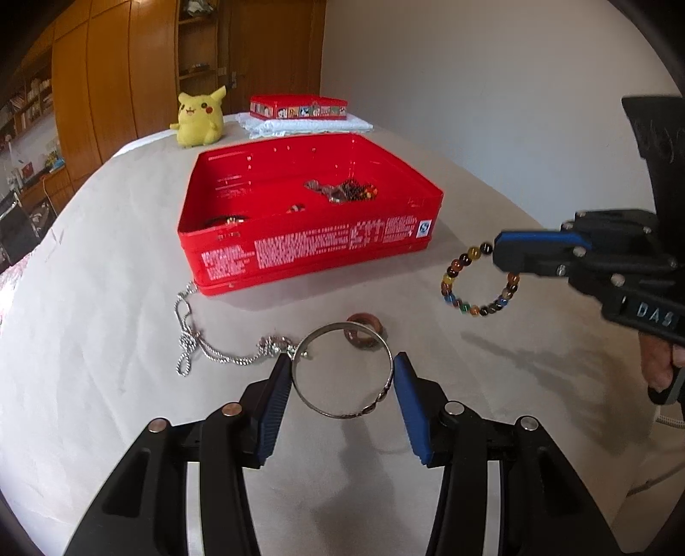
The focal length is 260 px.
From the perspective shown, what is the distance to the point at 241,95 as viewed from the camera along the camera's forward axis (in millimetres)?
1852

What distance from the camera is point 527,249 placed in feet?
0.347

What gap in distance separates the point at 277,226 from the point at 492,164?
1.147 meters

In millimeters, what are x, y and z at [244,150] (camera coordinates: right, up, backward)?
(-142, 204, -322)

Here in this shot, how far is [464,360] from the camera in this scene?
0.609ft

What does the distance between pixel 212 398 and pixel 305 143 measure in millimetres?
359

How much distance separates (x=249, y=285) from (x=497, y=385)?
22.3 centimetres

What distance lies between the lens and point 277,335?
0.628ft

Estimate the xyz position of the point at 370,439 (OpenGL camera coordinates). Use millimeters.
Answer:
(17, -92, -144)

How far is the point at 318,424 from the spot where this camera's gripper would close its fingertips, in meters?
0.054

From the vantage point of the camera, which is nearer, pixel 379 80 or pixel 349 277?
pixel 349 277

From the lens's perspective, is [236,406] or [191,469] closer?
[236,406]

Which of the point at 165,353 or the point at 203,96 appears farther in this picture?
the point at 203,96

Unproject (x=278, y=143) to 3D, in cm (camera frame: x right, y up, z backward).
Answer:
(-9.5, 21.7, -33.5)

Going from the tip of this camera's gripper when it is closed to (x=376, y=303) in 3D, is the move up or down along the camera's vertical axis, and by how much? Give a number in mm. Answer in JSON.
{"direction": "up", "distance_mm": 24}

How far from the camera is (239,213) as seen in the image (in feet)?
0.987

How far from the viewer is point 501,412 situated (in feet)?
0.507

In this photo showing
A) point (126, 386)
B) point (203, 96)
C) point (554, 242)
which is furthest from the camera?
point (203, 96)

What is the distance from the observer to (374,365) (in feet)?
0.593

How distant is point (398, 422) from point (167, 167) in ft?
1.980

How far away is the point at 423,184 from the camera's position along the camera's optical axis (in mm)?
261

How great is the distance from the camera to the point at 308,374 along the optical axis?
0.565 ft

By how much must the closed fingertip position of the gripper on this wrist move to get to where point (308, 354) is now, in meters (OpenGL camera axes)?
(-0.025, -0.011, -0.053)

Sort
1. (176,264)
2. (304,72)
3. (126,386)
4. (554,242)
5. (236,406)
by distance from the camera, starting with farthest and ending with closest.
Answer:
(304,72)
(176,264)
(126,386)
(554,242)
(236,406)

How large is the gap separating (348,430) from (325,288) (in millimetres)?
122

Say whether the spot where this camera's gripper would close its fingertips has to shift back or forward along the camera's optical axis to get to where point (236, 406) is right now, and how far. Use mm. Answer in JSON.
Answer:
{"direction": "back", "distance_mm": 56}

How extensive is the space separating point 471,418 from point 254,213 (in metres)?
0.310
